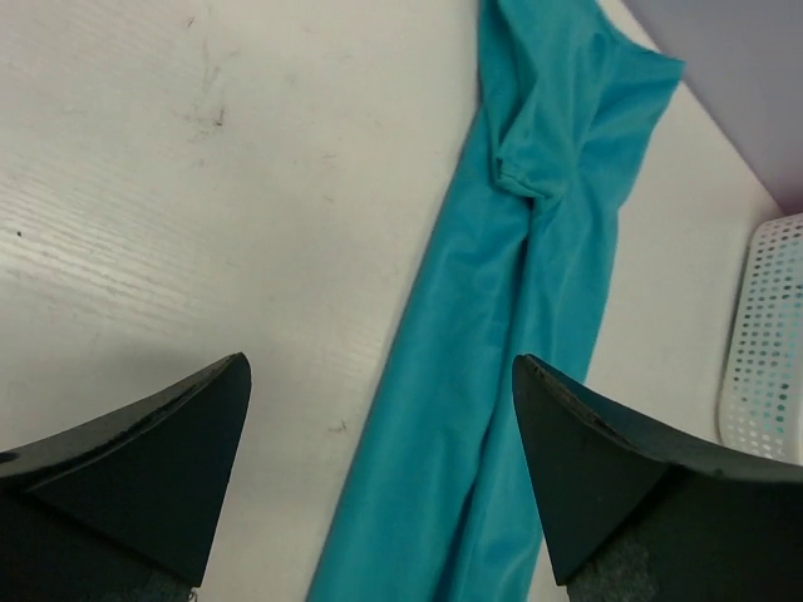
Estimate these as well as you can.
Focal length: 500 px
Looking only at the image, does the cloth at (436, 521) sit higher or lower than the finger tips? lower
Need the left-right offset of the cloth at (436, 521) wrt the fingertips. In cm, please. right 2.7
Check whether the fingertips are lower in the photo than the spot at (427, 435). no
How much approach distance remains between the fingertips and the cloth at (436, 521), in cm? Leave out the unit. 0.7
